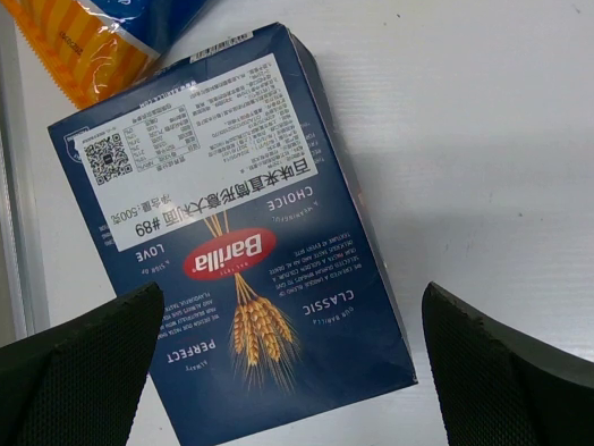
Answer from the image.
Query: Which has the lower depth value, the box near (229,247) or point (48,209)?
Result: box near (229,247)
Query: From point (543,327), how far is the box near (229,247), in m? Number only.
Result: 0.211
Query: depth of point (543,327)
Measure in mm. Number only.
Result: 284
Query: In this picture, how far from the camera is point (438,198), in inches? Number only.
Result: 11.3
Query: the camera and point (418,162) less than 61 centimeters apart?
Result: yes
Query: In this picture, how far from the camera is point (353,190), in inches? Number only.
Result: 9.2
